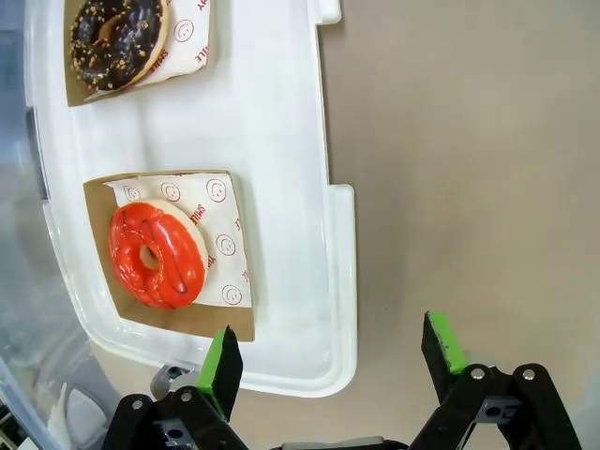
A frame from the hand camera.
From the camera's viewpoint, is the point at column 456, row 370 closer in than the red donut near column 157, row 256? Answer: Yes
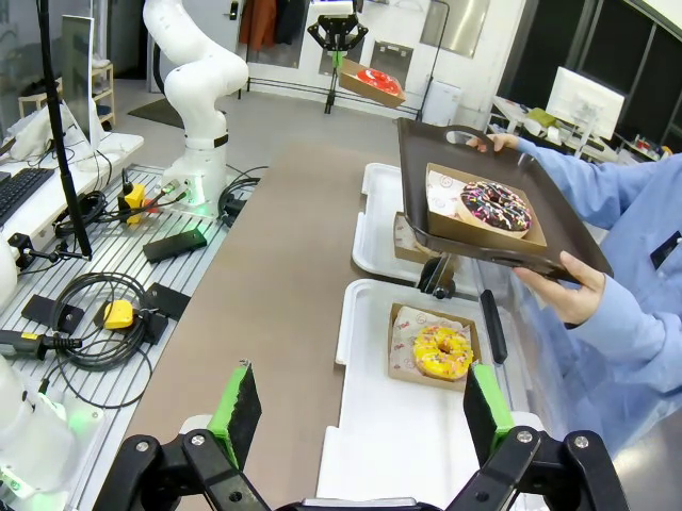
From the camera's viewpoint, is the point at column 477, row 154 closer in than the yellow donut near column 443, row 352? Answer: No
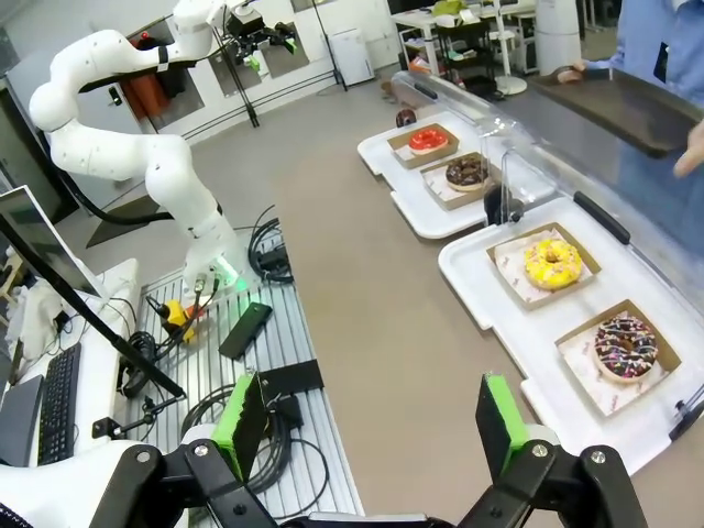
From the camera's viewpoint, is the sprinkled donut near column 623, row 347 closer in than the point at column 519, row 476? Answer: No
